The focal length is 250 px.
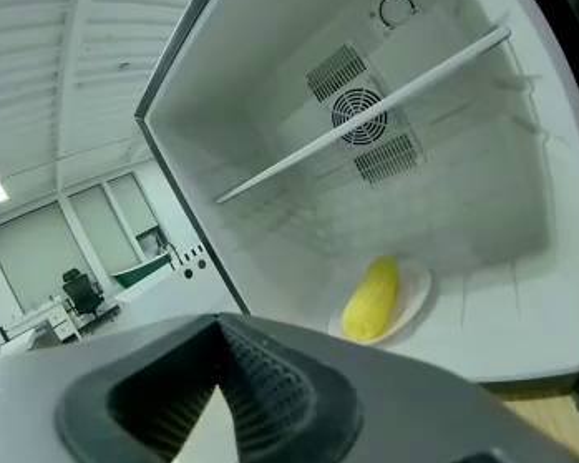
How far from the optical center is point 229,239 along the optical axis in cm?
35.6

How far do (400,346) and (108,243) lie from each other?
5428mm

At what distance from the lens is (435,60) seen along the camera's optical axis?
0.27 metres

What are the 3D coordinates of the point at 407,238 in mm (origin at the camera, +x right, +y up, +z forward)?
(192, -13, 413)

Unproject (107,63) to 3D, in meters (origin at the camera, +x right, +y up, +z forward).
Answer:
(-1.844, 1.776, 1.805)

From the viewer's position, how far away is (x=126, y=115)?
9.804ft

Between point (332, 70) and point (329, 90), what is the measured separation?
0.03 meters

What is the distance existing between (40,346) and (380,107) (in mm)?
2608

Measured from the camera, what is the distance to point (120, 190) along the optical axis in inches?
177.84

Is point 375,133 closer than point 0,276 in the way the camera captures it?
Yes

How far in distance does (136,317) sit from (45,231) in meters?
3.47

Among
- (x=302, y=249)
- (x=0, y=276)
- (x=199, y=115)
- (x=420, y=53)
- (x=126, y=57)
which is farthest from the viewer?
(x=0, y=276)

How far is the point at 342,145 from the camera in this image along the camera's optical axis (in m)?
0.39

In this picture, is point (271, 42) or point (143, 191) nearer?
point (271, 42)

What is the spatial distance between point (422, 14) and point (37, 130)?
361.0 cm

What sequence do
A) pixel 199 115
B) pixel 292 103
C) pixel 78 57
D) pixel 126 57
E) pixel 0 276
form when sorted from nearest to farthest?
pixel 199 115 → pixel 292 103 → pixel 78 57 → pixel 126 57 → pixel 0 276

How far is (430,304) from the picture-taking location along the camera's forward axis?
33.1cm

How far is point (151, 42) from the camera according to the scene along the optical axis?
77.59 inches

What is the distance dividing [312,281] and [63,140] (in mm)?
3900

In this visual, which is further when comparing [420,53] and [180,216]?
[180,216]

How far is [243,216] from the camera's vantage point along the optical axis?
38.2cm

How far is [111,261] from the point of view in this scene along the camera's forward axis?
421.2cm

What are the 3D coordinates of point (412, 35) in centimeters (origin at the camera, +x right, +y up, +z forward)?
(17.2, 23.8, 26.3)
